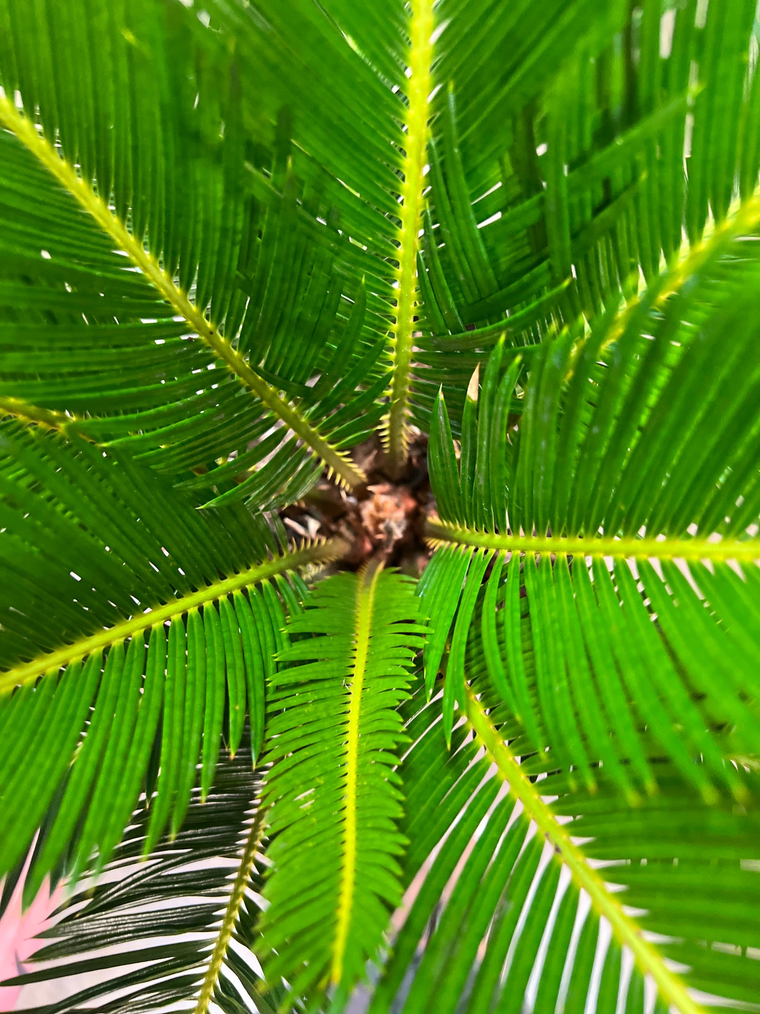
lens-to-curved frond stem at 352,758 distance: 0.346 m.
